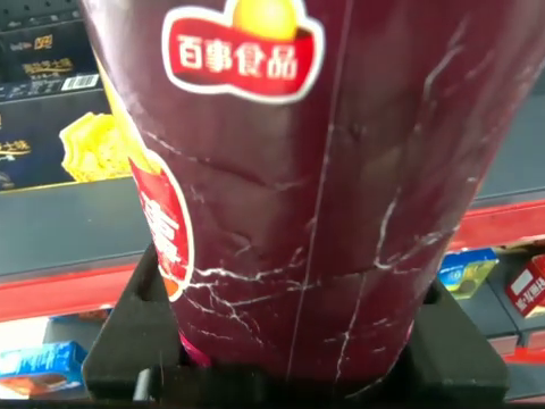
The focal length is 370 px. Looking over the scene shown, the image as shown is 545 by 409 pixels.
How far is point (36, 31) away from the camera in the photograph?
388 mm

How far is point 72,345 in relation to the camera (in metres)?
0.581

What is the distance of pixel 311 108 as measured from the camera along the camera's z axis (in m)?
0.038

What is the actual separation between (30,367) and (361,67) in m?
0.703

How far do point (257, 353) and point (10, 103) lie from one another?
33.2 cm

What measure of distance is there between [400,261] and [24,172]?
39.4cm

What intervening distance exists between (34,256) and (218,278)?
1.088 feet

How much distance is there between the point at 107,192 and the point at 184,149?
0.353 m

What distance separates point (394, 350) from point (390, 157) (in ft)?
0.151

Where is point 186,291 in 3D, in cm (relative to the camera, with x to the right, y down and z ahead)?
(-1.4, 1.4, 6.0)

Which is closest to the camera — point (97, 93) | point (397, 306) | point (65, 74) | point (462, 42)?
point (462, 42)

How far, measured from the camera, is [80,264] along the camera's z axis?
1.011 feet

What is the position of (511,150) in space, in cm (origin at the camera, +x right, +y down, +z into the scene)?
(23.0, -5.2, 37.8)

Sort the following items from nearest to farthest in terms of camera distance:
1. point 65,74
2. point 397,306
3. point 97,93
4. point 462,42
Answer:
point 462,42, point 397,306, point 97,93, point 65,74

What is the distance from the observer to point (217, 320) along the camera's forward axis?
6.1cm

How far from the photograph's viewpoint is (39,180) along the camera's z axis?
0.356m

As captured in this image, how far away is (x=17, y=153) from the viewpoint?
328 millimetres

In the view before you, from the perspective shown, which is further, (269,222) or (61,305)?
(61,305)

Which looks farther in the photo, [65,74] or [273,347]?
[65,74]

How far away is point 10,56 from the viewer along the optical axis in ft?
1.316

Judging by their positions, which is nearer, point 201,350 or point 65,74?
point 201,350

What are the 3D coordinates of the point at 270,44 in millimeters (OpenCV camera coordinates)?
(0, -15, 35)

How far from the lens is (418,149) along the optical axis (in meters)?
0.043
